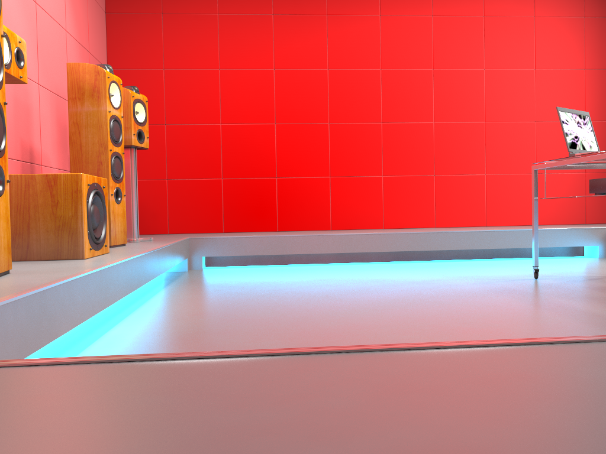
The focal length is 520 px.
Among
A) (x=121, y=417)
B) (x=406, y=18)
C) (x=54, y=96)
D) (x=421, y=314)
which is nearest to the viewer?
(x=121, y=417)

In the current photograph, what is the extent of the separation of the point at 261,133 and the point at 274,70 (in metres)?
0.59

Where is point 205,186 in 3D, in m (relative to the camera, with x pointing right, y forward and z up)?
(-0.90, 4.81, 0.37)

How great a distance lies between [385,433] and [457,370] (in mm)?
190

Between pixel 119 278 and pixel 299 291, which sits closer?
pixel 119 278

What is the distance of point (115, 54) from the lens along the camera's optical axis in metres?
4.72

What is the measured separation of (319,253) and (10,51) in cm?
247

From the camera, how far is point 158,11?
4738mm

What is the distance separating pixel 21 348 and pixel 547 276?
296 centimetres

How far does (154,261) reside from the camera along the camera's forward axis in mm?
2721

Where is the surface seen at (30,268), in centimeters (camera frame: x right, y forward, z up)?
(-97, 187, -15)

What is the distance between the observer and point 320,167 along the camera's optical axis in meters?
4.89

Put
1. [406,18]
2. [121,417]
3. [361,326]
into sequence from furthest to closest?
[406,18], [361,326], [121,417]

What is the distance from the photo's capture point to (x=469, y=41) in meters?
4.97

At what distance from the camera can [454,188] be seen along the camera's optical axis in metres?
5.00

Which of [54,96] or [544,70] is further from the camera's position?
[544,70]

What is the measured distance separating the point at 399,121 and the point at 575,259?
6.36 feet

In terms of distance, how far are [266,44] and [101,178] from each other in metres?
2.86

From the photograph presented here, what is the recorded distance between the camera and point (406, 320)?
2033 millimetres

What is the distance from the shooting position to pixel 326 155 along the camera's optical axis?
16.1 ft

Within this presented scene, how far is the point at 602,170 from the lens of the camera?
5113mm

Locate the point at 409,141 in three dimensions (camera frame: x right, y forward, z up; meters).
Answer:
(1.00, 4.95, 0.81)

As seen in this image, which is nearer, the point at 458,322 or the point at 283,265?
the point at 458,322
